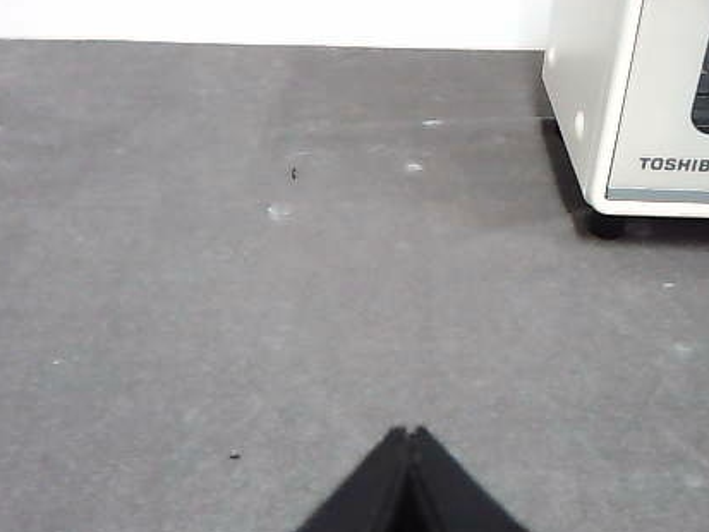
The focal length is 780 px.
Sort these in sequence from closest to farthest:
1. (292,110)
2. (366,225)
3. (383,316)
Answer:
1. (383,316)
2. (366,225)
3. (292,110)

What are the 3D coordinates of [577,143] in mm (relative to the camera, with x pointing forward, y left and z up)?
(425, -123, 68)

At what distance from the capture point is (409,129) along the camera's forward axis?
1.812ft

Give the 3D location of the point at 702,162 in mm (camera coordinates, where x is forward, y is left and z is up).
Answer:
(373, -170, 51)

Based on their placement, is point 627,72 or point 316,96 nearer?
point 627,72

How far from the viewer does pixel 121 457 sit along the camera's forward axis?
0.948ft

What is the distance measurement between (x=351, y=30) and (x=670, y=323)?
18.26 inches

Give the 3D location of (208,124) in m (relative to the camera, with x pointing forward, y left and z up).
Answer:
(0.560, 0.102, 0.099)

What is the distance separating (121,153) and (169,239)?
0.121 metres

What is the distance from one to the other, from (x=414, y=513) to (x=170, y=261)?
31.5 centimetres

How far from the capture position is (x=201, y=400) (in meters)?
0.314

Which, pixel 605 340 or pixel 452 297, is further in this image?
pixel 452 297

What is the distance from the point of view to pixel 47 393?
0.319 metres

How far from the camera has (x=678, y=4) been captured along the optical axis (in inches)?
13.23

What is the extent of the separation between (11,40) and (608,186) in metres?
0.569

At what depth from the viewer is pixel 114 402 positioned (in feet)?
1.032

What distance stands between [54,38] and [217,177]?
0.340m

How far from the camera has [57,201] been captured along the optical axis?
0.459 m

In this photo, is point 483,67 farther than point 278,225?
Yes

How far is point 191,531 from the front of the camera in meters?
0.260

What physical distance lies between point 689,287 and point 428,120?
0.818 feet

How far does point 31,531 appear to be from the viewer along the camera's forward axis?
26.1cm

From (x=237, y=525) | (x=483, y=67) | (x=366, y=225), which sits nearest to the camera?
(x=237, y=525)
